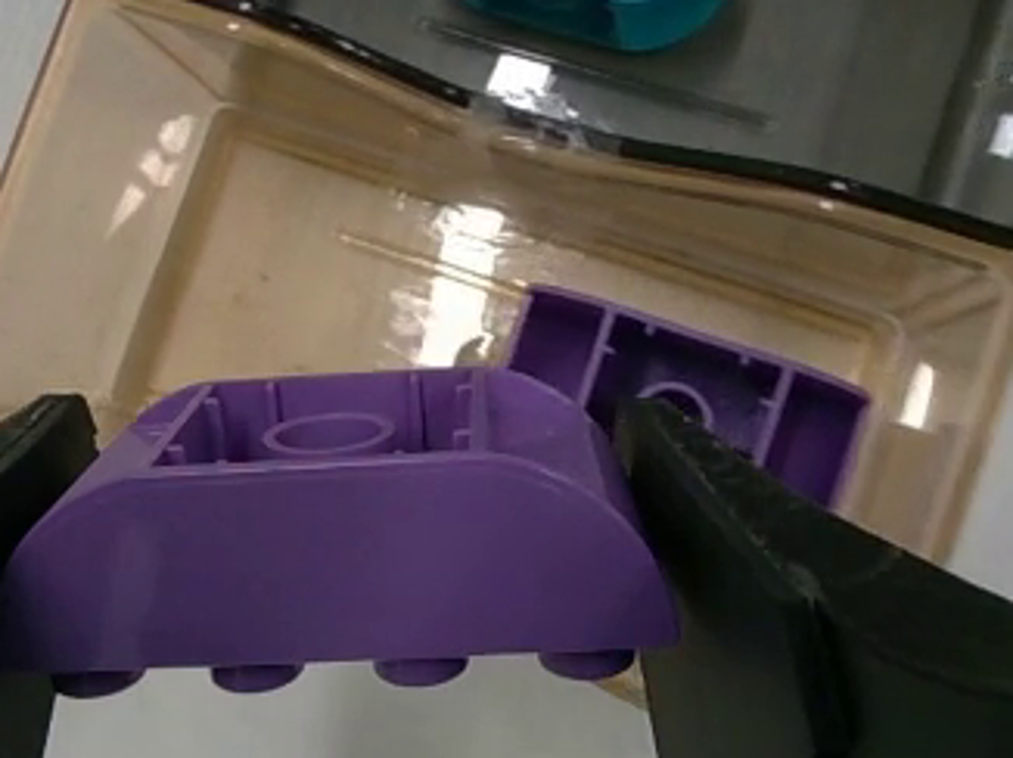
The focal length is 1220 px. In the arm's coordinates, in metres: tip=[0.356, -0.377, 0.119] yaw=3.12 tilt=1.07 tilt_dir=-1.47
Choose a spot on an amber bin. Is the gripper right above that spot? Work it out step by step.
Amber bin: at (222, 203)
Going straight down, the gripper lands at: (346, 422)
Gap right in the picture ≈ -0.054 m
Gap up in the picture ≈ 0.054 m
Picture right, in the arm's axes = (cos(yaw), sin(yaw)) = (cos(3.12), sin(3.12)) = (-1.000, 0.022)
Picture up, in the arm's axes = (-sin(yaw), cos(yaw)) = (-0.022, -1.000)
Move = gap right × picture right + gap up × picture up = -0.054 × (-1.000, 0.022) + 0.054 × (-0.022, -1.000) = (0.053, -0.055) m
Target = tip + move = (0.356, -0.377) + (0.053, -0.055) = (0.409, -0.432) m
Distance to move = √(0.053² + (-0.055)²) = 0.076 m
Lined up (within 0.02 m)? 0.076 ≥ 0.02, so no
